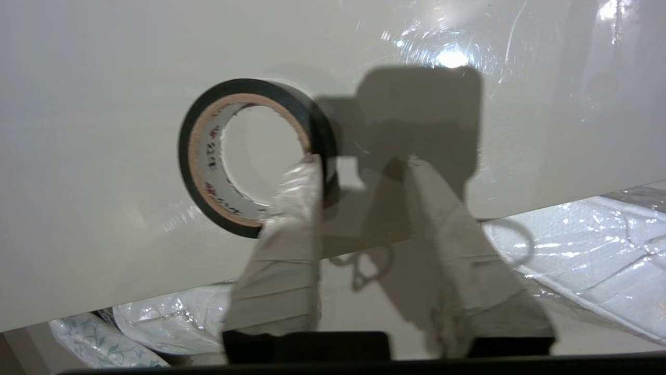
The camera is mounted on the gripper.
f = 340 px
(1) How far away does the surface at x=286, y=70 sit from the point where this was shot?
(1) 18cm
(2) 8cm
Solution: (1)
(2) Is the surface at x=358, y=36 at less than 30cm from the camera?
(1) No
(2) Yes
Solution: (2)
(3) Between the surface at x=367, y=74 and the surface at x=146, y=199, which is at greater depth?
(1) the surface at x=146, y=199
(2) the surface at x=367, y=74
Solution: (1)
(4) Distance of the surface at x=382, y=30 from the lens?
(1) 43cm
(2) 17cm
(3) 27cm
(4) 67cm
Solution: (2)
(5) the camera and the surface at x=378, y=16 more than 8cm apart?
(1) No
(2) Yes
Solution: (2)
